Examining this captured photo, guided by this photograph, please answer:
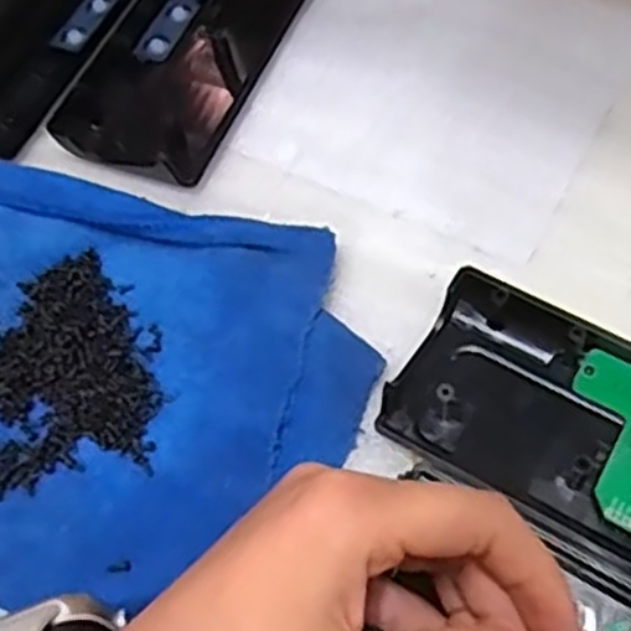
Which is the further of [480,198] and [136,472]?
[480,198]

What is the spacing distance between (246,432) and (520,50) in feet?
0.688

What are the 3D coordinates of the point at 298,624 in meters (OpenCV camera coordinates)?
(-0.004, 0.074, 0.224)

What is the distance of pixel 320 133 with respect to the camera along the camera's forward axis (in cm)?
38.9

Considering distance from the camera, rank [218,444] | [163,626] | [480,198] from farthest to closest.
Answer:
[480,198] → [218,444] → [163,626]

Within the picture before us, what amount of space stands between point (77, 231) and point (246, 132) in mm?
85

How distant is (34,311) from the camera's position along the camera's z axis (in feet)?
1.179

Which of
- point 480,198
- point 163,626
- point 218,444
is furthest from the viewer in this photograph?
point 480,198

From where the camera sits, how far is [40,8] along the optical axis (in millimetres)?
431

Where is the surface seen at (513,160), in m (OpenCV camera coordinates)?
(0.083, -0.065, 0.371)

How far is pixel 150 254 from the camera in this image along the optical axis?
0.366 meters

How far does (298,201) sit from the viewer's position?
37.3 centimetres

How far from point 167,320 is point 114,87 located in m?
0.118

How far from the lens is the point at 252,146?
0.393m

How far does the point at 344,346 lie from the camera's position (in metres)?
0.335

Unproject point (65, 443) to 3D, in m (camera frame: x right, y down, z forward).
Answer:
(-0.088, 0.045, 0.334)

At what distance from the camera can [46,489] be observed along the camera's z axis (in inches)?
12.86

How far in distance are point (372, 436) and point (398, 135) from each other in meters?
0.132

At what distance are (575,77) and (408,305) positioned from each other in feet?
0.439

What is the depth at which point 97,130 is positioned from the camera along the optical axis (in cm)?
40.1

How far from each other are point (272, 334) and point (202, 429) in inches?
1.64

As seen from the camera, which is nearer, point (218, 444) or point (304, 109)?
point (218, 444)
